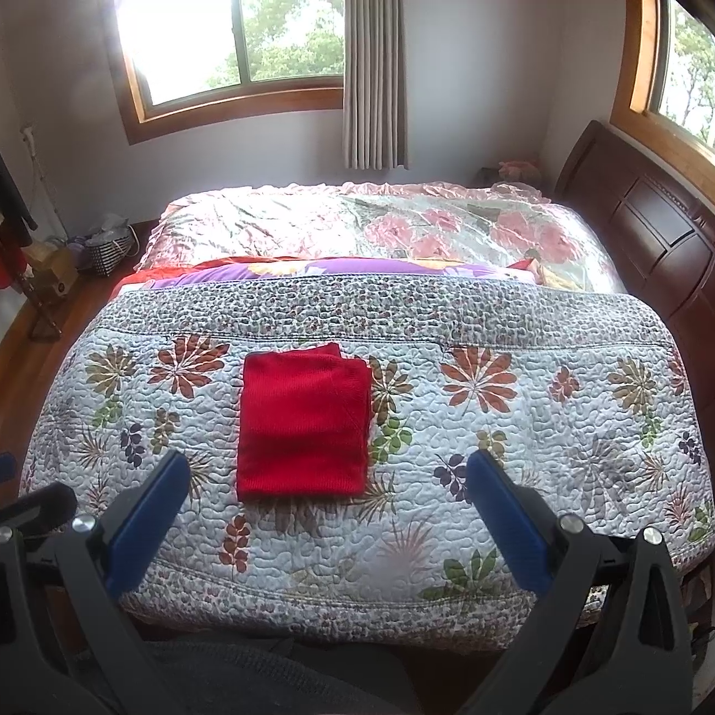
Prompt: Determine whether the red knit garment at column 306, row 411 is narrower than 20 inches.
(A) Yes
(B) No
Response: A

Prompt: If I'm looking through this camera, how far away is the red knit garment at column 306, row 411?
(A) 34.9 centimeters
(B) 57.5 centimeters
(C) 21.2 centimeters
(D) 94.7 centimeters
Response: B

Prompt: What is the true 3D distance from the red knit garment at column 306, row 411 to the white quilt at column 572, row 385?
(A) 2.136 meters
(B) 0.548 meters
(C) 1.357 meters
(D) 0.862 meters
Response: B

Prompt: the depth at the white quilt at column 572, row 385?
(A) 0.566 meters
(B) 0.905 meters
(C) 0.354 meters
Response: A

